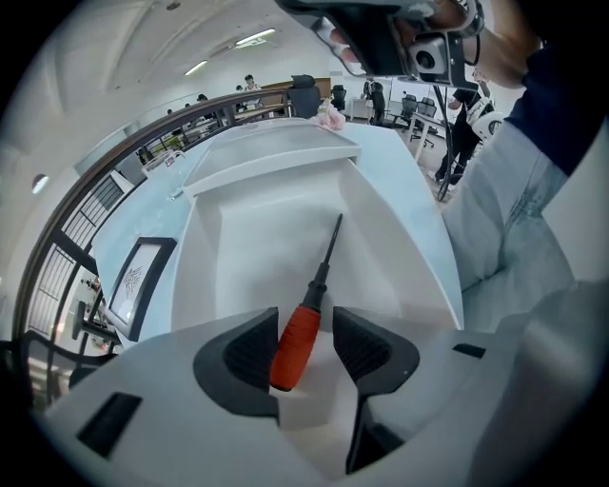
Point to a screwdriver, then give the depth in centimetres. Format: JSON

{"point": [297, 338], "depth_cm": 8.7}

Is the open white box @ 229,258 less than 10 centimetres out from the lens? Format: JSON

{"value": false}

